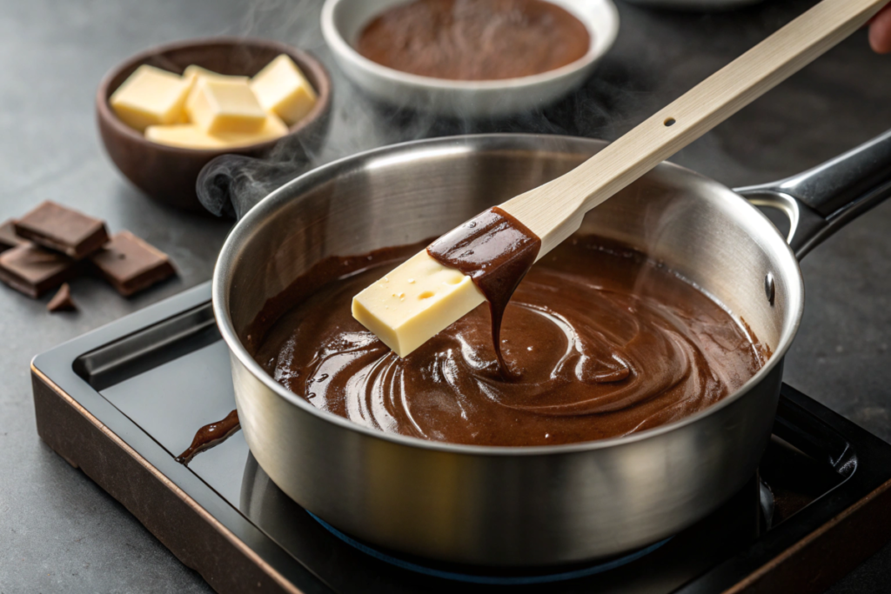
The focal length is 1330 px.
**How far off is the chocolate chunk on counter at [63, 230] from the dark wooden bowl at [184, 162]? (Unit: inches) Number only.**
2.2

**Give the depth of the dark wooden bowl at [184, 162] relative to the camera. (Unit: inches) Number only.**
21.7

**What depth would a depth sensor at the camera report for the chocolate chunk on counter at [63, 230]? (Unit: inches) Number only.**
21.1

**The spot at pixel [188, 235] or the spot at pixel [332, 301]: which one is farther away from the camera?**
spot at pixel [188, 235]

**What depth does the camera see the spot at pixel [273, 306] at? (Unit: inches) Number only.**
18.5

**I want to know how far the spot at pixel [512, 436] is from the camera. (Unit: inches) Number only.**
16.4

